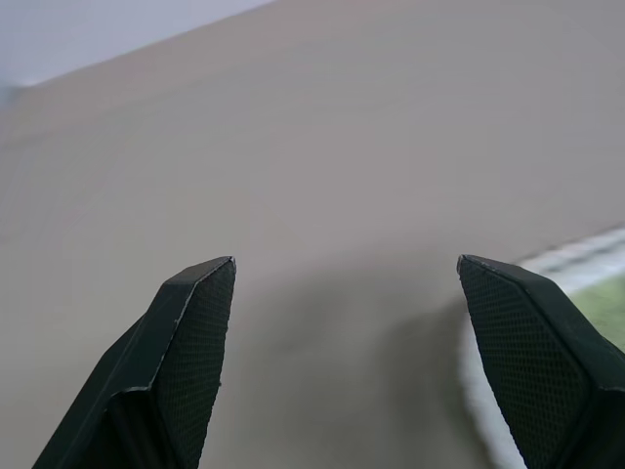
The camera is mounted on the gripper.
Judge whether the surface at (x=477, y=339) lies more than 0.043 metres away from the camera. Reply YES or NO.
YES.
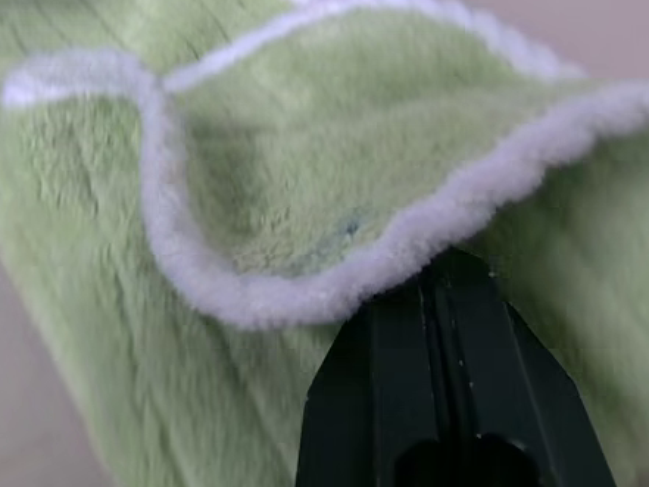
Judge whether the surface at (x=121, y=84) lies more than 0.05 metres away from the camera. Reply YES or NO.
YES.
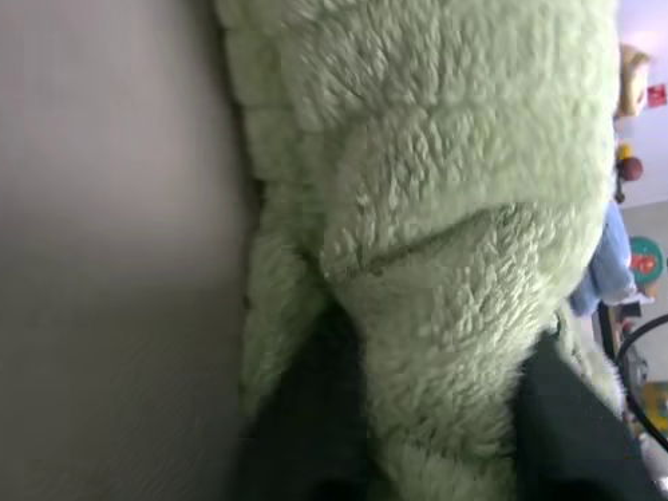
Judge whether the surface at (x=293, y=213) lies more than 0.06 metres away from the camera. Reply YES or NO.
YES.
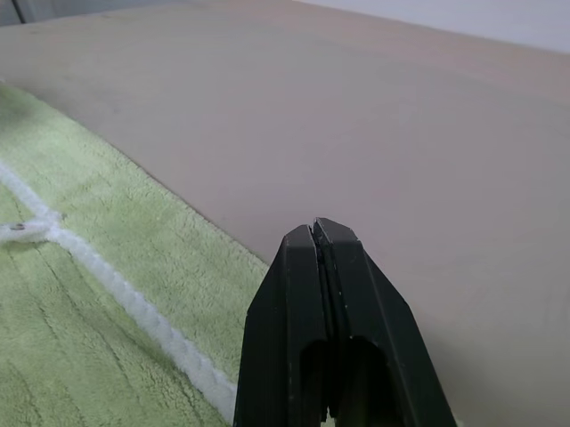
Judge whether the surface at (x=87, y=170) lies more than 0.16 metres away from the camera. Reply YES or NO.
YES.
